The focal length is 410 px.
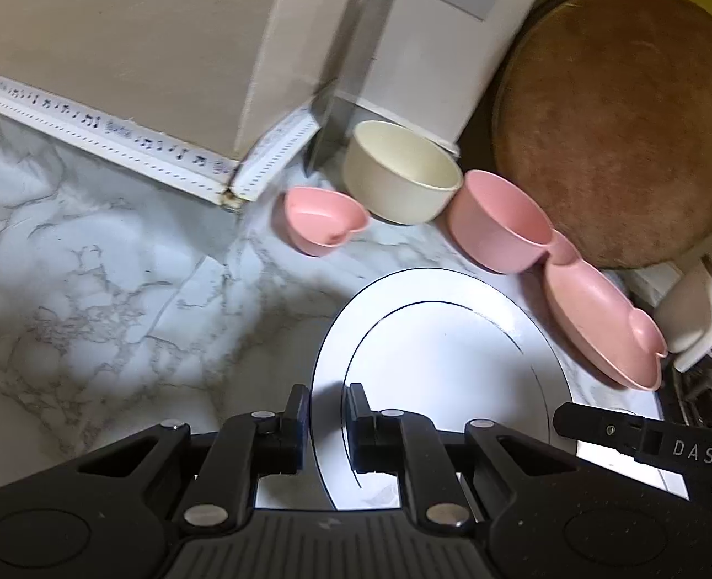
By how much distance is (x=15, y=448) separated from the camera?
0.148m

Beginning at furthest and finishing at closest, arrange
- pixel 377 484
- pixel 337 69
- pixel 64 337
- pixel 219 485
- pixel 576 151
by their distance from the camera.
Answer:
pixel 576 151
pixel 337 69
pixel 64 337
pixel 377 484
pixel 219 485

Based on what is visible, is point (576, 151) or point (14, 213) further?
point (576, 151)

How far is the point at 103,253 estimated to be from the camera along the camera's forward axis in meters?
0.247

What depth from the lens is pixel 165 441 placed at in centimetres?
8.1

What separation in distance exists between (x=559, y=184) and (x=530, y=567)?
1.547ft

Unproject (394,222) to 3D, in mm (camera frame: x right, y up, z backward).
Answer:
(37, 64, -387)

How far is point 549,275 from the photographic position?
392 millimetres

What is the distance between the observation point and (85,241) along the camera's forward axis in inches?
9.69

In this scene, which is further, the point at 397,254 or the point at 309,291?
the point at 397,254

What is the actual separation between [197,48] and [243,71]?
1.26 inches

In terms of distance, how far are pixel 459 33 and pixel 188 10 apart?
0.289 m

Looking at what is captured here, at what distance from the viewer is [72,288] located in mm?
221

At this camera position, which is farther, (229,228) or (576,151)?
(576,151)

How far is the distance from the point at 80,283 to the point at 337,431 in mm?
194

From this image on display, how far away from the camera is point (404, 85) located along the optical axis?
40.8cm

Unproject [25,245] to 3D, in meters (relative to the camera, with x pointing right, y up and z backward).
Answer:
(-0.232, 0.033, -0.222)

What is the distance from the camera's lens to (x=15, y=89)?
223mm

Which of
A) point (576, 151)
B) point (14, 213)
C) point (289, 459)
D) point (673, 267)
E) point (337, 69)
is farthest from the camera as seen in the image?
point (673, 267)

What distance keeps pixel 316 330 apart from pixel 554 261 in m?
0.326

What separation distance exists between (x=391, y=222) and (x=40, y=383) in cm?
32.4

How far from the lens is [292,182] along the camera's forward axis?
37.0 cm

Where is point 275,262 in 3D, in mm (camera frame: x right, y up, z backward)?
(-60, 20, -304)
